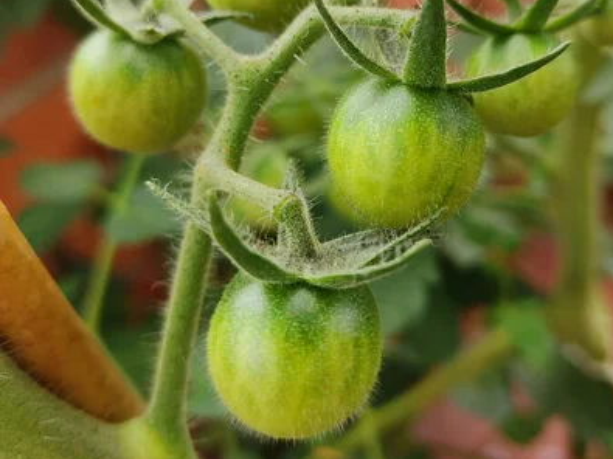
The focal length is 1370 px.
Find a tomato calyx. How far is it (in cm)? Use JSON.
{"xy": [429, 50], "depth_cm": 18.8}
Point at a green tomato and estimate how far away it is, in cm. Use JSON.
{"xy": [294, 355], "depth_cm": 18.6}
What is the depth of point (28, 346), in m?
0.203
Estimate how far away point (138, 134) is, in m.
0.234
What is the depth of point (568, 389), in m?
0.410
